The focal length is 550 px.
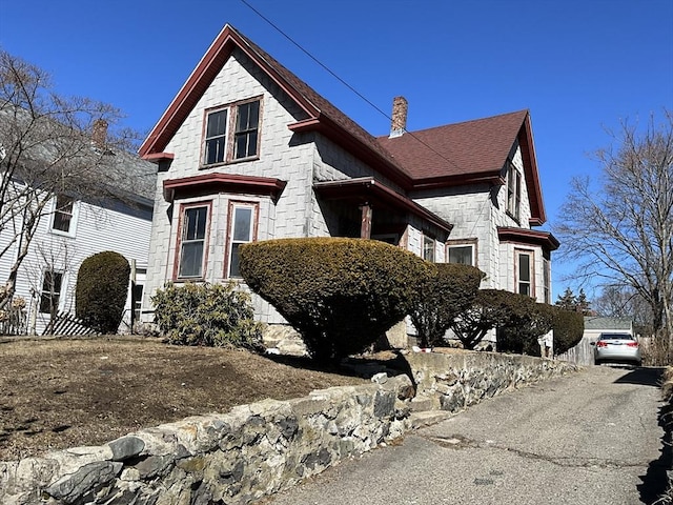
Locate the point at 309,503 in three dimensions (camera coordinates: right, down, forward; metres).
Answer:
(-0.25, 2.35, 5.14)

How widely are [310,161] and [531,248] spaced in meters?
9.03

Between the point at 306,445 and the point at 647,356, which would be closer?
the point at 306,445

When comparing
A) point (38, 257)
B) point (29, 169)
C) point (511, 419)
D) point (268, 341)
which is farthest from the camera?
point (38, 257)

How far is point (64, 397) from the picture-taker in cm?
499

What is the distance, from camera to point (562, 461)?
265 inches

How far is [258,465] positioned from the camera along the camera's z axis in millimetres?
5133

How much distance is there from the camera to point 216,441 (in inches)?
185

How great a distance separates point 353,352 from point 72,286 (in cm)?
1547

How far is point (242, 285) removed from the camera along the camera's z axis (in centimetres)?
1245

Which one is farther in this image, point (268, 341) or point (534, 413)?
point (268, 341)

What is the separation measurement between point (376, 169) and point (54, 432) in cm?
1276

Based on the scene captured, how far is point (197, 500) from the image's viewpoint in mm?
4406

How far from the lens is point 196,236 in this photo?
42.7 feet

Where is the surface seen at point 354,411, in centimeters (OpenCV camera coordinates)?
(23, 195, 673)

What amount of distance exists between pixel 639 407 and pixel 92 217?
1919 centimetres

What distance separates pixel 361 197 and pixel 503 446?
21.8 ft

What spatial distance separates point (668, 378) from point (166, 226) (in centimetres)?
1214

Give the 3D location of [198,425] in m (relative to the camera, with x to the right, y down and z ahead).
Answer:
(-1.15, 1.44, 4.58)

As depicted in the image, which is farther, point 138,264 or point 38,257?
point 138,264

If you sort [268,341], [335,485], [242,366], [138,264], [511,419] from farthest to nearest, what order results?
[138,264] → [268,341] → [511,419] → [242,366] → [335,485]

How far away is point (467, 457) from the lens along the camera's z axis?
22.7 ft

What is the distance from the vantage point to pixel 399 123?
889 inches
